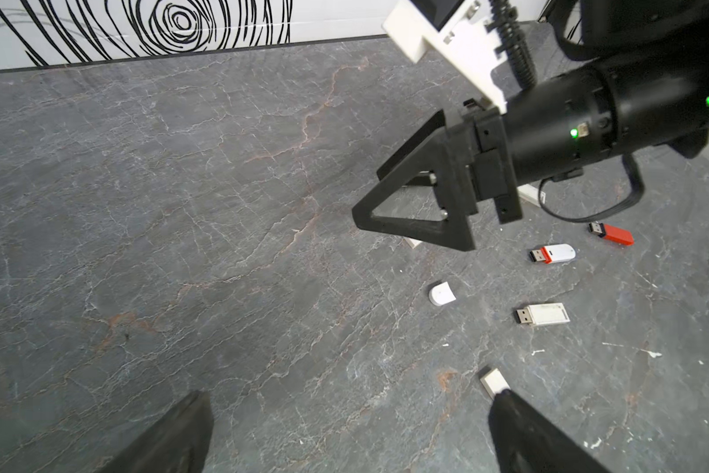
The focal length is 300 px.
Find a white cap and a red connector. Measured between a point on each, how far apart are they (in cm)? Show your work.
White cap: pixel (442, 295), depth: about 27.6 cm
Red connector: pixel (610, 232), depth: about 35.9 cm
Difference across the image: about 23.6 cm
Depth difference = 35.9 - 27.6 = 8.3 cm
Distance = sqrt(difference across the image^2 + depth difference^2) = sqrt(23.6^2 + 8.3^2) = 25.0 cm
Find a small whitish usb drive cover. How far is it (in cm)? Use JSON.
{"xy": [554, 252], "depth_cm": 32.6}
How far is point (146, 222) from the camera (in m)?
0.26
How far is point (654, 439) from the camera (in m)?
0.26
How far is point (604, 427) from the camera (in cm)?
25.5
